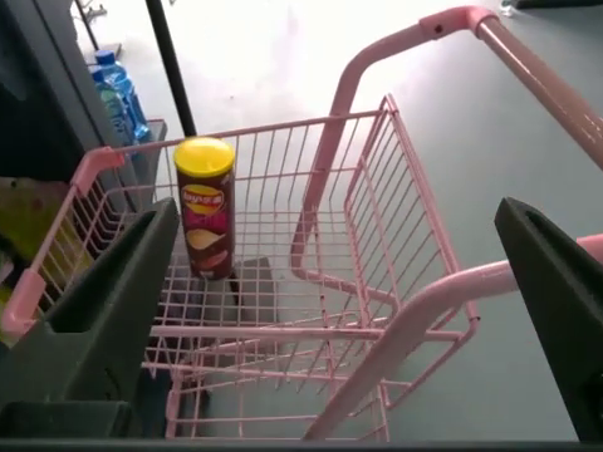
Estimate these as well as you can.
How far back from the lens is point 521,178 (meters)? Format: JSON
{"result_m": 1.60}
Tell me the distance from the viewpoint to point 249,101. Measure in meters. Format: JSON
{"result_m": 2.00}
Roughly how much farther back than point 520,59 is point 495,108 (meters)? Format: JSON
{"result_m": 1.47}
